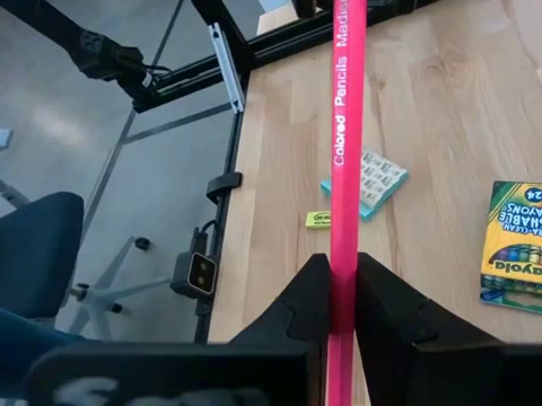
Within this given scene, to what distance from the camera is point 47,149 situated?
3.006 m

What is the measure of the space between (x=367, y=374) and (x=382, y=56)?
1.821 ft

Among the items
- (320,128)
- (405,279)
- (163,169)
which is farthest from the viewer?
(163,169)

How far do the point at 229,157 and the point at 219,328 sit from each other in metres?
0.273

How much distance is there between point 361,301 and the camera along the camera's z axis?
0.278ft

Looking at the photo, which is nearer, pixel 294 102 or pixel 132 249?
pixel 294 102

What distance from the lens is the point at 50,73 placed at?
3943mm

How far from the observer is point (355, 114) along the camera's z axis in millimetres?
83

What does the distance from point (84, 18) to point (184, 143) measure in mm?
3314

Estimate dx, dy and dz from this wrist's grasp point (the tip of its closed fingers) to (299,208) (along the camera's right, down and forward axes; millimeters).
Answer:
(18, -13, 362)

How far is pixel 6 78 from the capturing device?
4425mm

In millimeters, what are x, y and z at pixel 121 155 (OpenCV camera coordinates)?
(-960, -310, 2442)

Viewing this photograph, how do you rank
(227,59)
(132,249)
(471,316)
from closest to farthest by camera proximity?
1. (471,316)
2. (227,59)
3. (132,249)

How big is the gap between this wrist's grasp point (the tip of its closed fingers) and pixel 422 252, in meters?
0.291

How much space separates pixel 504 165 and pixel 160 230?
1683 millimetres

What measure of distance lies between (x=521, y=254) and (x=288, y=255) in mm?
243

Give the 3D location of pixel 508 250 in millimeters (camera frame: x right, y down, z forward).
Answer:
(207, 42, 300)

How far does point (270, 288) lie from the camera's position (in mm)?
429

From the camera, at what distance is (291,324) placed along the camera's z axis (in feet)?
0.209

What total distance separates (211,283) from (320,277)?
1.290 feet

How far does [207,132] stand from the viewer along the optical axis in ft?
7.024

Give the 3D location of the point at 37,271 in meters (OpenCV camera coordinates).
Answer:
(-0.743, 0.219, 1.224)

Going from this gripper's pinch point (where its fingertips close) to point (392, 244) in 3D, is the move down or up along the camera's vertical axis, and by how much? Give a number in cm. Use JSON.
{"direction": "down", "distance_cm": 2.5}

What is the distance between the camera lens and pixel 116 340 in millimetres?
1574

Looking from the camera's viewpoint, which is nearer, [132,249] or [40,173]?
[132,249]

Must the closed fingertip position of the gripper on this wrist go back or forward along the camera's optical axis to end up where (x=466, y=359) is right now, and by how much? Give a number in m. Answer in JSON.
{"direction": "back", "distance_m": 0.067}

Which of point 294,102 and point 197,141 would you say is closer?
point 294,102
